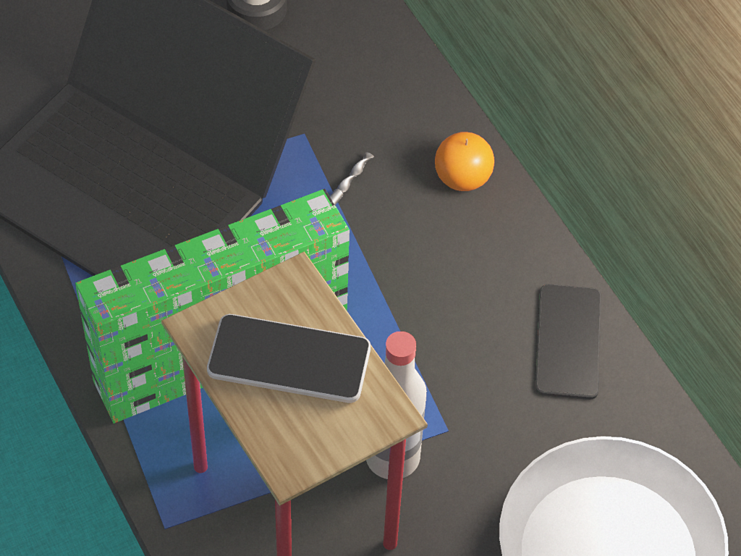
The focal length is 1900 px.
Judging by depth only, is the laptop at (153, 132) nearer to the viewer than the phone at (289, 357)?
No.
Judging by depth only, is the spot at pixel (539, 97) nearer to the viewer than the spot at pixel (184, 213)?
No.
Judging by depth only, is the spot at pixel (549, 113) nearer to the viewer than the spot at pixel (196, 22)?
No.
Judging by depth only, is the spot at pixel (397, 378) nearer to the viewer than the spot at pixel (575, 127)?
Yes.
